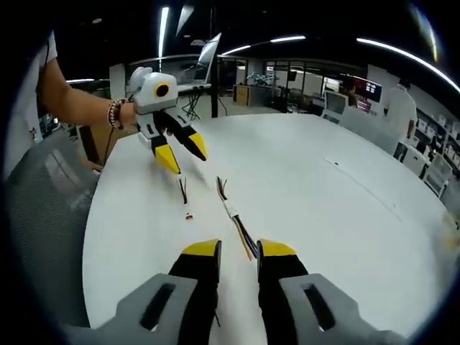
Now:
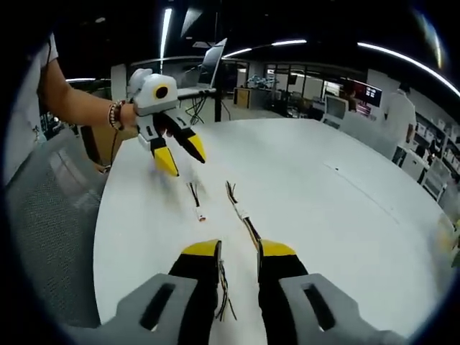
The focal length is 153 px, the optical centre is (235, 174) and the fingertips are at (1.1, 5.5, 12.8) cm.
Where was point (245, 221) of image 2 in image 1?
[234, 218]
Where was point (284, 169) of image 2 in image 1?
[281, 165]
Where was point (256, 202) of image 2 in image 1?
[251, 198]
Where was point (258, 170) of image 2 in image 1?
[253, 166]
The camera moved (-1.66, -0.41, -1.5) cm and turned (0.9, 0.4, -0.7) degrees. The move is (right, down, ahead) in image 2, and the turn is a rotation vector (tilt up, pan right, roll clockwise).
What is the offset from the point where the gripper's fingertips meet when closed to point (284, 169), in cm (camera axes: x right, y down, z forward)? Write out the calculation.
Match in image 1: (281, 165)
Lens distortion: small
Corrected for the turn = (281, 165) rotated by (-0.9, -0.4, 0.7) degrees = (280, 168)
Disparity in x = 280 − 284 = -4 px, too small to triangulate
Depth ≈ 35.3 cm
Right of the camera ≈ 11.8 cm
Down from the camera ≈ -1.2 cm
Offset = (right, down, depth) − fingertips = (11.8, -1.2, 35.3) − (1.1, 5.5, 12.8) = (10.7, -6.7, 22.5) cm
If I closed now, would that point be between the fingertips? no
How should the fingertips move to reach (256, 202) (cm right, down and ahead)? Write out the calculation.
Match in image 1: (251, 198)
Lens distortion: small
Corrected for the turn = (251, 198) rotated by (-0.9, -0.4, 0.7) degrees = (250, 201)
Disparity in x = 250 − 256 = -6 px, too small to triangulate
Depth ≈ 26.2 cm
Right of the camera = (x − centre x) × depth / focal length = (256 − 235) × 26.2 / 153 = 3.6 cm
Down from the camera = (y − centre y) × depth / focal length = (202 − 174) × 26.2 / 153 = 4.8 cm
Offset = (right, down, depth) − fingertips = (3.6, 4.8, 26.2) − (1.1, 5.5, 12.8) = (2.5, -0.7, 13.4) cm
If I closed now, would that point be between the fingertips? no
